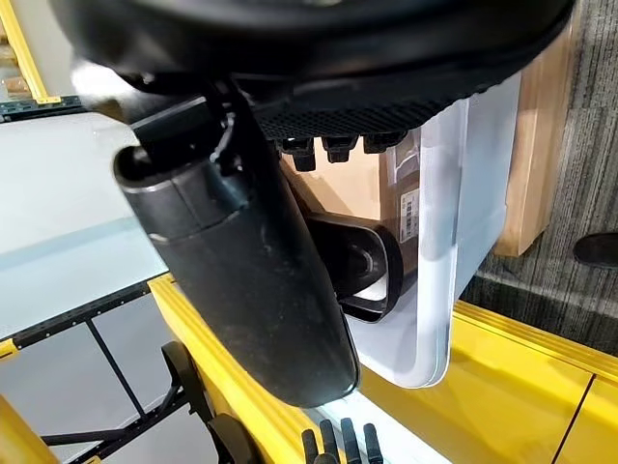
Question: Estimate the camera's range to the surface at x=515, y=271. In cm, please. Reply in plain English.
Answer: The estimated depth of the surface at x=515, y=271 from the camera is 69.3 centimeters.

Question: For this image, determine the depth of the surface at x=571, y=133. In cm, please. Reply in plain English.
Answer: The distance from the camera to the surface at x=571, y=133 is 53.1 centimeters.

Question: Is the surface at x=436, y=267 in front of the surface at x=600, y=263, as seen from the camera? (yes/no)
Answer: Yes

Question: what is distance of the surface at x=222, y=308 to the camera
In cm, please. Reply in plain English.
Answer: The distance between the camera and the surface at x=222, y=308 comes out to 7.1 centimeters.

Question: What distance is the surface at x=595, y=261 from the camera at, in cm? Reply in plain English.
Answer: The camera is separated from the surface at x=595, y=261 by 55.2 centimeters.

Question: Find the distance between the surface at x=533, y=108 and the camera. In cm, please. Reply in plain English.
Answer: From where the picture was taken, the surface at x=533, y=108 is about 42.6 centimeters away.

